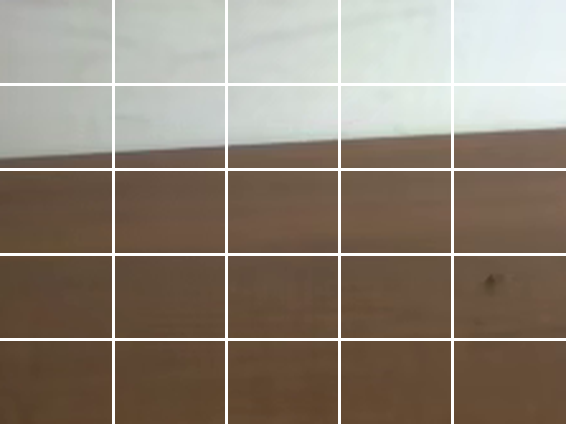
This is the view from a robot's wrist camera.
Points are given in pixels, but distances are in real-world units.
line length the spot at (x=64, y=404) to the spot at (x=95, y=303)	8.3 centimetres.
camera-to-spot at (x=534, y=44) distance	61.9 centimetres.
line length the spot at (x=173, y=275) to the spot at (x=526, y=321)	19.0 centimetres.
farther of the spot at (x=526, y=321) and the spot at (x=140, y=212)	The spot at (x=140, y=212).
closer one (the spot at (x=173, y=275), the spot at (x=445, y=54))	The spot at (x=173, y=275).
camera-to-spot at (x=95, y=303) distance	43.8 centimetres.
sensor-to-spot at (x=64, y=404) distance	36.4 centimetres.
